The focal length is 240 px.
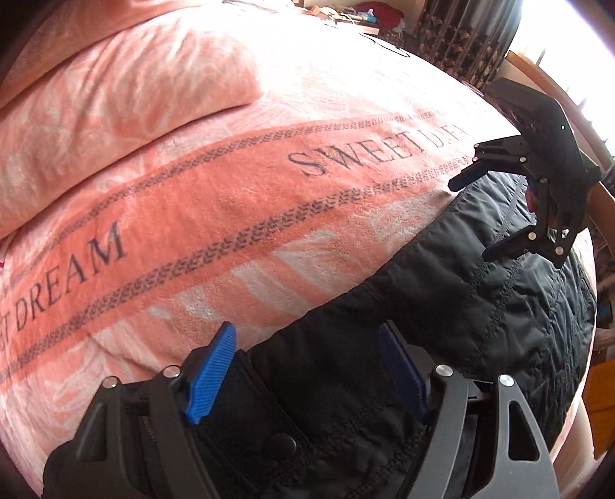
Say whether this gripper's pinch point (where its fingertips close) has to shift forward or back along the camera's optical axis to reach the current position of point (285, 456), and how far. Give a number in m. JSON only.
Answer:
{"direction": "back", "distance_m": 0.030}

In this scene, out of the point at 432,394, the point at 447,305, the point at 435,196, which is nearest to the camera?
the point at 432,394

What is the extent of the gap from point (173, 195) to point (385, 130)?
0.868ft

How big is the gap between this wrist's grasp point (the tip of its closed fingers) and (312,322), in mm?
15

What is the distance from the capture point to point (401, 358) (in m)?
0.083

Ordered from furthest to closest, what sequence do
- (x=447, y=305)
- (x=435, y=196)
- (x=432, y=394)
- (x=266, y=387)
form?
(x=435, y=196), (x=447, y=305), (x=266, y=387), (x=432, y=394)

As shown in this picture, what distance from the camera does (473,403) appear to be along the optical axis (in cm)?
5.5

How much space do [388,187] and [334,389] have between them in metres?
0.186

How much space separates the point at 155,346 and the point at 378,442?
0.160m

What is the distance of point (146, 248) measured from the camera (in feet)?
0.524

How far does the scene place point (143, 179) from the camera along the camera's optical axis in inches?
7.37

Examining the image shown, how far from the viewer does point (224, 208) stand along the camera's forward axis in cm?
18.2

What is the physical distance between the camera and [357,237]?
0.185m

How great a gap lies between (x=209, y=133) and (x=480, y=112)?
0.666 metres

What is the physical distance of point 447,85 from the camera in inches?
18.09

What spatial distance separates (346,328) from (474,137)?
1.459 feet

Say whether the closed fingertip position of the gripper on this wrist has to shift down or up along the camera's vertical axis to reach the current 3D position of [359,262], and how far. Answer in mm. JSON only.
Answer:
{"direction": "up", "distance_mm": 34}

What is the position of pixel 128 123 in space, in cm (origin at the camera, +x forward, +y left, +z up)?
(16.2, 18.8, 14.5)

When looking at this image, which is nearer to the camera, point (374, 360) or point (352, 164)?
point (374, 360)

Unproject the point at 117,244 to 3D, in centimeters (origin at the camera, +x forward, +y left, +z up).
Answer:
(15.7, 16.6, 1.5)

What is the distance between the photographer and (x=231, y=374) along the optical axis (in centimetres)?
12.4

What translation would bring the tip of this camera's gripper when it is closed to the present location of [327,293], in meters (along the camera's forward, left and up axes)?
(0.033, -0.015, 0.012)

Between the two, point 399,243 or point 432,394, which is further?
point 399,243

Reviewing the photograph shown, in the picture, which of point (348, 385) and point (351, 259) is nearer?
point (348, 385)

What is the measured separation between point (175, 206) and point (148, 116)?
12.0cm

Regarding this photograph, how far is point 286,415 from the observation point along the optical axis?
0.375 feet

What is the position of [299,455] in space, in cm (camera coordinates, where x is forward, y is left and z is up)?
(10.2, 0.5, -11.2)
